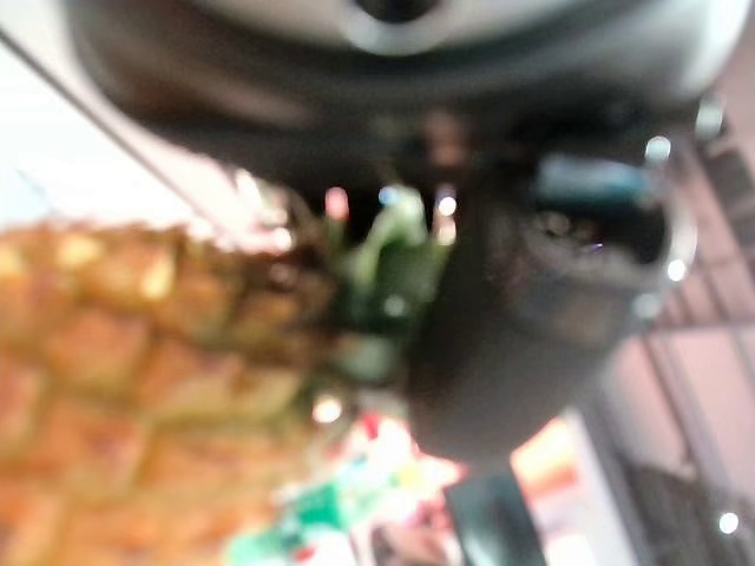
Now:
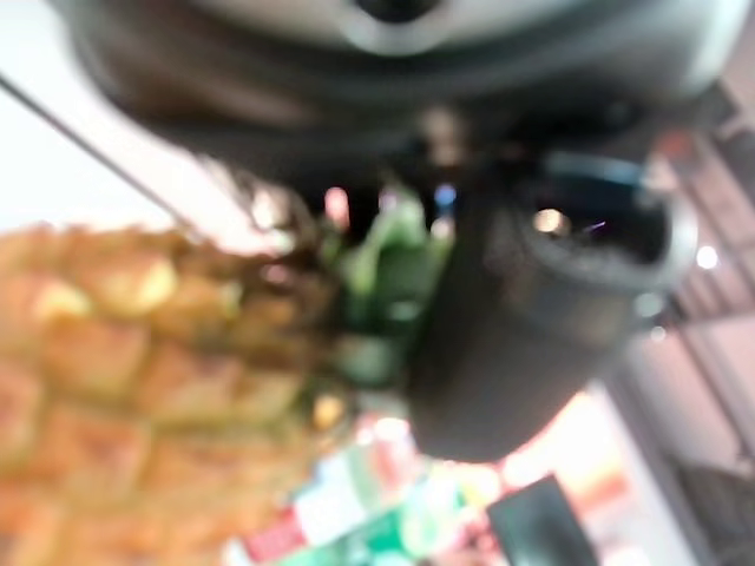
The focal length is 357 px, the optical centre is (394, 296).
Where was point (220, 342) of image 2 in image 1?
moved
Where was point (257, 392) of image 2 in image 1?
moved
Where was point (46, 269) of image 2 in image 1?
moved
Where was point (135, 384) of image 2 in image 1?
moved
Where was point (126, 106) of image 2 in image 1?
on the gripper
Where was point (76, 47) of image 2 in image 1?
on the gripper
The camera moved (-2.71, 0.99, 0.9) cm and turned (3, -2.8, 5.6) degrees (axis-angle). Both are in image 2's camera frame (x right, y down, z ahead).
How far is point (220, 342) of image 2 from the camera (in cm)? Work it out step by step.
In image 1: it moved, so can't triangulate
Depth ≈ 8.2 cm
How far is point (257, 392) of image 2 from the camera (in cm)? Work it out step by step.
In image 1: it moved, so can't triangulate
Depth ≈ 8.2 cm
